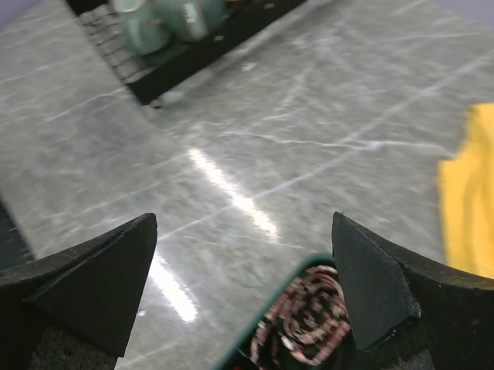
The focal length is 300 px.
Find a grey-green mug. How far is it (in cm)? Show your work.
Pixel: (144, 32)
Edges: (122, 30), (159, 17)
Apparent size = sqrt((159 - 122)**2 + (30 - 17)**2) = 39 px
Actual size ~ 6.2 cm
Depth = focal length * actual size / apparent size = 300 * 6.2 / 39 = 47.7 cm
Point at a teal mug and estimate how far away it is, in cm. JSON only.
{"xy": [191, 19], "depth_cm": 42.5}
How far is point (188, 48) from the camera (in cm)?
42.8
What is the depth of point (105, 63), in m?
0.55
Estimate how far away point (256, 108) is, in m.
0.45
